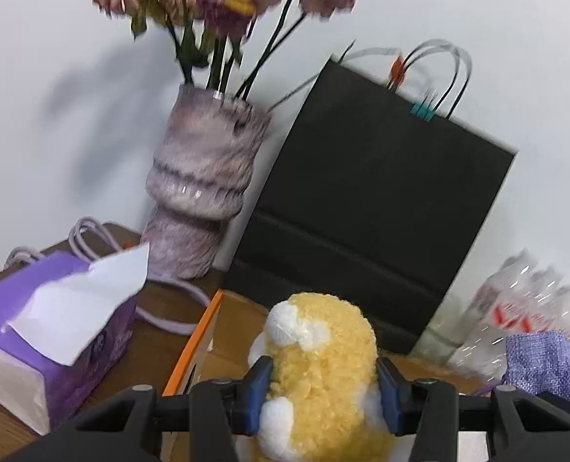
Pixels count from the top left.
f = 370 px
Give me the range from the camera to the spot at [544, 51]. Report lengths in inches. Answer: 16.3 inches
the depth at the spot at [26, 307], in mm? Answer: 200 millimetres
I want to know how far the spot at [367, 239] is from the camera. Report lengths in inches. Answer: 16.4 inches
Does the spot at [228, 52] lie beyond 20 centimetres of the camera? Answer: Yep
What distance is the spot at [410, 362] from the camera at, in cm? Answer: 33.8 centimetres
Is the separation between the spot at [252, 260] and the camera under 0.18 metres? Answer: Nope
